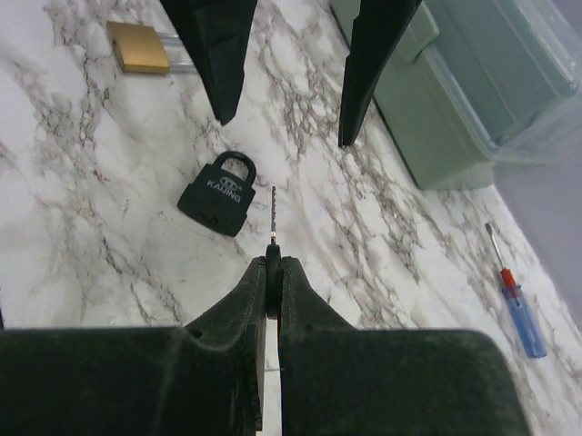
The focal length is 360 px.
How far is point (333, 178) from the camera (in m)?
0.43
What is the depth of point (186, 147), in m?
0.34
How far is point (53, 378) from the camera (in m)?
0.03
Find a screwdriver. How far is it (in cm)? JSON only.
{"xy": [522, 315], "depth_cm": 48.1}
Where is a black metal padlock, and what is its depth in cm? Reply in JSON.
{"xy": [216, 200], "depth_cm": 29.9}
